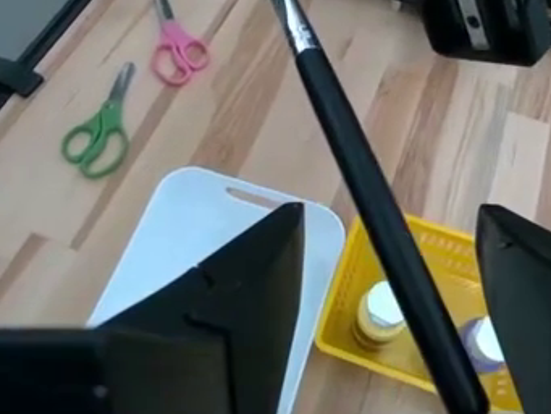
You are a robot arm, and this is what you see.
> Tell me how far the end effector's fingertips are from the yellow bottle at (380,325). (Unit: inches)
Roughly 9.3 inches
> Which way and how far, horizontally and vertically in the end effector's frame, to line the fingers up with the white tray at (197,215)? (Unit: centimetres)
13.0 centimetres left; 15.7 centimetres down
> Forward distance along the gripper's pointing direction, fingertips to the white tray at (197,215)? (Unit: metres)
Roughly 0.284 metres
